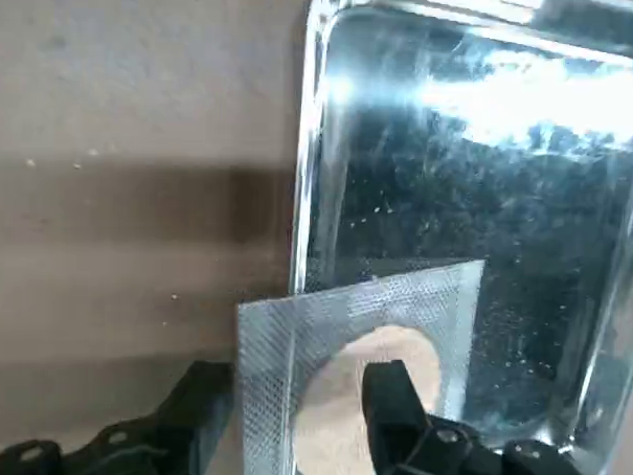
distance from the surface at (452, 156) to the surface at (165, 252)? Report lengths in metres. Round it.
Approx. 0.13 m
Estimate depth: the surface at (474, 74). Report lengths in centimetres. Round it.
Approx. 17 cm
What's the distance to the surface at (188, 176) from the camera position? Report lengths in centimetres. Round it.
Approx. 15 cm
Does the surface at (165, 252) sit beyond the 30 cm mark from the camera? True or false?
False
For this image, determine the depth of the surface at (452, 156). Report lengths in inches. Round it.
Approx. 7 in
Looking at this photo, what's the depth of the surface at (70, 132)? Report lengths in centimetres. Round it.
Approx. 14 cm
